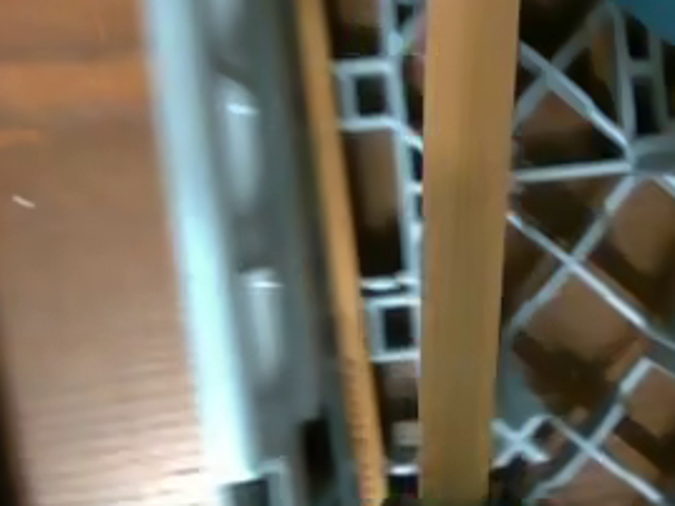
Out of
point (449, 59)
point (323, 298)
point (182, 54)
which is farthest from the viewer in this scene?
point (323, 298)

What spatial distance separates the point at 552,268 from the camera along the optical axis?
0.762 feet

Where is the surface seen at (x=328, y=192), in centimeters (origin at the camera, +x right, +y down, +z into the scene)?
(-0.2, -1.7, 23.4)

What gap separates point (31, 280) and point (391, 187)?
0.376ft

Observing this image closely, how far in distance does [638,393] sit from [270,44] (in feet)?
0.495

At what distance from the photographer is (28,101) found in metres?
0.258

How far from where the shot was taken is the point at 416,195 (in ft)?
0.772

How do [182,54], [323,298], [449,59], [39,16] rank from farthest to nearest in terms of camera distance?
[39,16], [323,298], [182,54], [449,59]

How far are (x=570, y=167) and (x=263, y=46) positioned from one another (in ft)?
0.304

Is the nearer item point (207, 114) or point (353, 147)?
point (207, 114)

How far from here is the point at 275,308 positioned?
0.182 metres

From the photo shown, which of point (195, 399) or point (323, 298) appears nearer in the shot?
point (323, 298)

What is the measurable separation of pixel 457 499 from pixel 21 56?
21.9 cm

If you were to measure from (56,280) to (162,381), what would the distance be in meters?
0.044

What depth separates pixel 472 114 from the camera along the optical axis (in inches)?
2.77

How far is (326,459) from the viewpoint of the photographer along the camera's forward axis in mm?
216

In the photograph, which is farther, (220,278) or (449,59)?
(220,278)

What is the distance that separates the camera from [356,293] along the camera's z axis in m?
0.237

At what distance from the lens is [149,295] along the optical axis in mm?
259

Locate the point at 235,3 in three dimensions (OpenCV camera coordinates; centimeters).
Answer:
(-2.1, -5.3, 17.7)

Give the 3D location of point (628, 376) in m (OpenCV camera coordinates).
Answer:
(0.085, 0.036, 0.230)

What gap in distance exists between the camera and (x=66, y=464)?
26.5cm
